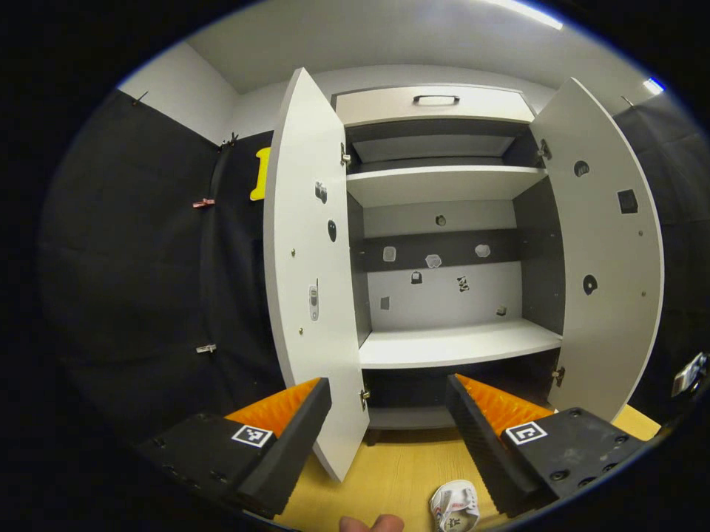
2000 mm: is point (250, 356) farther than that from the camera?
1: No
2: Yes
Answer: 1
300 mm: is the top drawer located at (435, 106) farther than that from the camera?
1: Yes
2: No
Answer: 1
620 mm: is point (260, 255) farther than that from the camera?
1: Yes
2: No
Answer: 1
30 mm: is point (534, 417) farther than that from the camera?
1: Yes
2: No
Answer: 1
